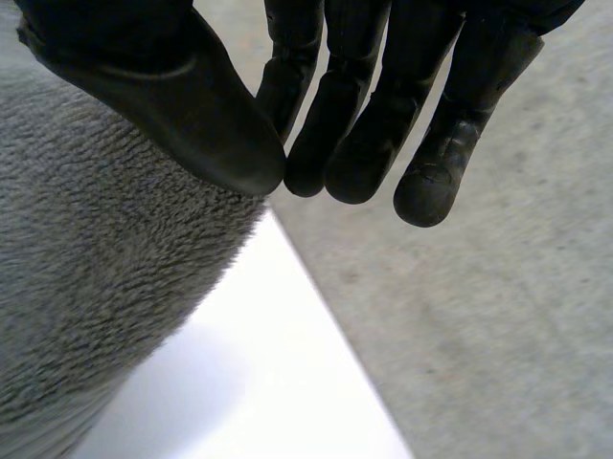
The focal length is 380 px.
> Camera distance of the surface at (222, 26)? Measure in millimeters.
826
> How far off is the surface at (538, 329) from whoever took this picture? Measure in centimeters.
53.7
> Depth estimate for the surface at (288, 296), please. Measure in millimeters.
636
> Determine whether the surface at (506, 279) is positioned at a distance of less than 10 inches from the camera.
no
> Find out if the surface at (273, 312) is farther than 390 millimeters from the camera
yes
